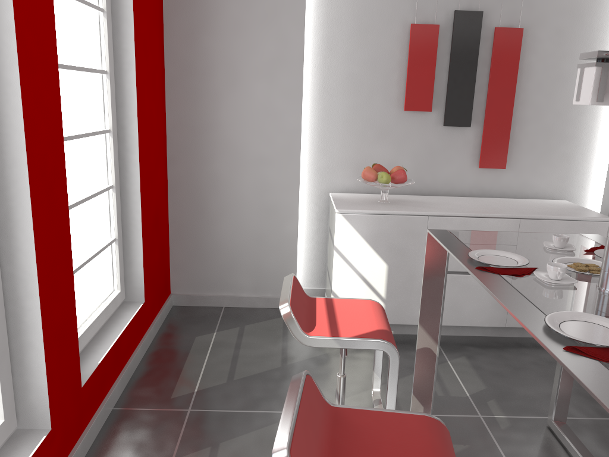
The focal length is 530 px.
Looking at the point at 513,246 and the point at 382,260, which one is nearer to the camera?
the point at 513,246

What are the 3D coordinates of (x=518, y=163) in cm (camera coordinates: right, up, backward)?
(163, 50, -402)

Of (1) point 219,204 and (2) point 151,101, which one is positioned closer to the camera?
(2) point 151,101

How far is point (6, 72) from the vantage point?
5.59 ft

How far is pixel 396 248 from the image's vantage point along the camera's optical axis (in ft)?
11.3

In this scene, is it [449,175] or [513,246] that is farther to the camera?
[449,175]

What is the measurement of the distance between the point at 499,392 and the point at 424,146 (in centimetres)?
185

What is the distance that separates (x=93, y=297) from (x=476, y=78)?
118 inches

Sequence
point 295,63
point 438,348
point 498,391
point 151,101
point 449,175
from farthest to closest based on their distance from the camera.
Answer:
point 449,175 > point 295,63 > point 151,101 > point 498,391 > point 438,348

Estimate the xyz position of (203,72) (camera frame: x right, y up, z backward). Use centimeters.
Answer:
(-70, 107, -362)

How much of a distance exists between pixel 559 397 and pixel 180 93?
2950mm

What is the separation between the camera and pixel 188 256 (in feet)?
12.9

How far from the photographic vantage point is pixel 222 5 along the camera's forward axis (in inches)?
139

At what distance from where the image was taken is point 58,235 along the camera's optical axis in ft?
6.67

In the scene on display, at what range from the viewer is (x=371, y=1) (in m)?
3.73

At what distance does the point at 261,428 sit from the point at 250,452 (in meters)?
0.19

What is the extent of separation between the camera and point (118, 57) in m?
2.93

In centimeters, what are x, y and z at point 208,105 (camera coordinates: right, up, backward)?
(-67, 86, -367)

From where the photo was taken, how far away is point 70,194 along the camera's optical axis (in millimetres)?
2427

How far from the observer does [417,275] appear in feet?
11.5

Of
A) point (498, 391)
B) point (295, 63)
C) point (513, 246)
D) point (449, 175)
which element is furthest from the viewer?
point (449, 175)

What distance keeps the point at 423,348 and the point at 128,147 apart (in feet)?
6.46

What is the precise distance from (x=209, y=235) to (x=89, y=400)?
5.53 feet
